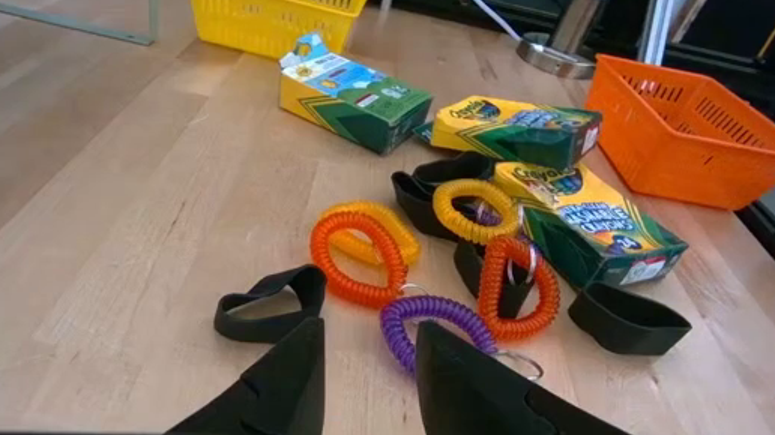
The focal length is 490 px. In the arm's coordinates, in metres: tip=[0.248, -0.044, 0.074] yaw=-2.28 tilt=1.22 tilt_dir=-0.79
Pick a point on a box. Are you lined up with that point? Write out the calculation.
Box: pixel (580, 222)
Where the gripper would land if lowered straight down: below the image
Gap right in the image ≈ 0.182 m
Gap up in the image ≈ 0.189 m
Image right, in the arm's axes = (cos(yaw), sin(yaw)) = (cos(-2.28), sin(-2.28)) = (-0.651, -0.759)
Image up, in the arm's axes = (-sin(yaw), cos(yaw)) = (0.759, -0.651)
Move = gap right * image right + gap up * image up = 0.182 * (-0.651, -0.759) + 0.189 * (0.759, -0.651) = (0.025, -0.261) m
New position = tip + move = (0.248, -0.044) + (0.025, -0.261) = (0.273, -0.305) m
Distance to move = sqrt(0.025^2 + (-0.261)^2) = 0.262 m
Lined up (within 0.02 m)? 0.262 >= 0.02, so no
